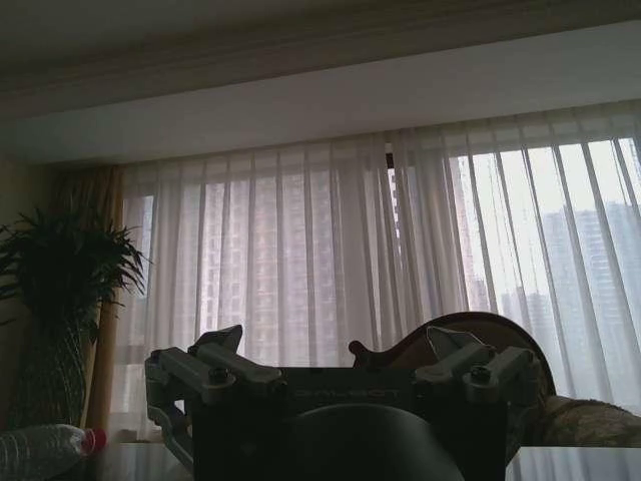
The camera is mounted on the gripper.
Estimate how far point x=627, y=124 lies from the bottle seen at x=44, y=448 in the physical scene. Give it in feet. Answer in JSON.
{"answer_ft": 10.4}
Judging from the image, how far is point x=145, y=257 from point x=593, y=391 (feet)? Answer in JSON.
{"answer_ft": 9.4}
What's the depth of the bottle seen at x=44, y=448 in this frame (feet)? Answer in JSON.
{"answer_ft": 1.5}
